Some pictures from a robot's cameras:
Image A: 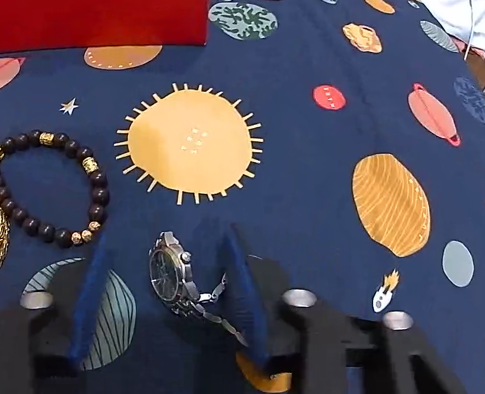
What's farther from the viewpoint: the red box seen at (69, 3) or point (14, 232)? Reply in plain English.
The red box seen at (69, 3) is more distant.
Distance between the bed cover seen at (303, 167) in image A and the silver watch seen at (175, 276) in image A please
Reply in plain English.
Best guess: 84 millimetres.
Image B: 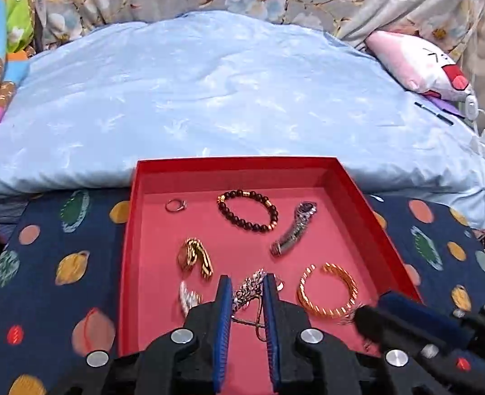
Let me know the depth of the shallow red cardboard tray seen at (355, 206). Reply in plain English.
I'd say 298 millimetres.
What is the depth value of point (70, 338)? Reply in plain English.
It's about 184 millimetres away.
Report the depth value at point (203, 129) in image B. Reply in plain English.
368 millimetres from the camera.
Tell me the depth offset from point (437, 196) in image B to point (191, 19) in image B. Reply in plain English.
My estimate is 416 millimetres.
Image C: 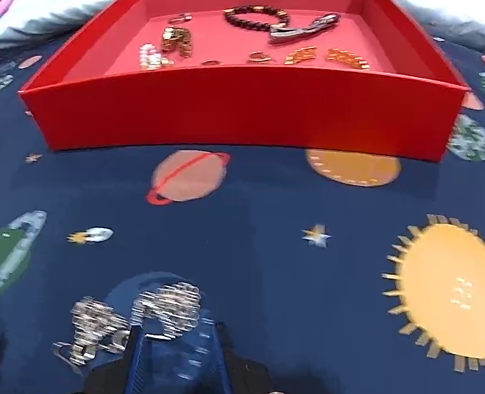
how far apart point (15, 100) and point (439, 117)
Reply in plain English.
They're about 337 millimetres apart.
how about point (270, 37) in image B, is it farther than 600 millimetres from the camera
yep
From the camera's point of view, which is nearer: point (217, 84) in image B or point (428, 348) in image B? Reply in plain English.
Point (428, 348) in image B, I think.
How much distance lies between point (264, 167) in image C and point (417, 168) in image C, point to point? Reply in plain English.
About 85 millimetres, straight-line.
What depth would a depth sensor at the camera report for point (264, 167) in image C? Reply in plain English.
176 millimetres from the camera.
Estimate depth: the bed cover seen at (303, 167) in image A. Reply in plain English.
I'd say 165 millimetres.
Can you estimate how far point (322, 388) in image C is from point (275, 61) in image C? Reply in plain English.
Straight line: 227 millimetres.
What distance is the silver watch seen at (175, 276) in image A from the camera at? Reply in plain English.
Roughly 116 millimetres from the viewpoint.
